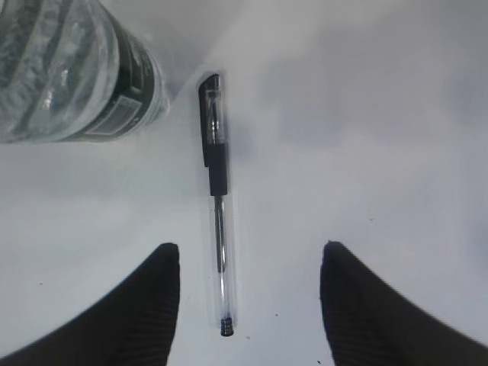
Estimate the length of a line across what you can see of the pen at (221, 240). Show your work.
Physical size ~ 15.4 cm
Edges: (209, 76), (229, 336)
Apparent size = sqrt((229 - 209)**2 + (336 - 76)**2) = 261 px
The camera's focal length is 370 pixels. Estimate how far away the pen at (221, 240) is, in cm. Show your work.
Distance from the camera = focal length * physical size / apparent size = 370 * 15.4 / 261 = 21.8 cm
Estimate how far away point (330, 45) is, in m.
0.213
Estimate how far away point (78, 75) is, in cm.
11.2
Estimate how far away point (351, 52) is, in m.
0.214
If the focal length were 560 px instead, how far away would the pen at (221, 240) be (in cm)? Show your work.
Distance from the camera = focal length * physical size / apparent size = 560 * 15.4 / 261 = 33.0 cm
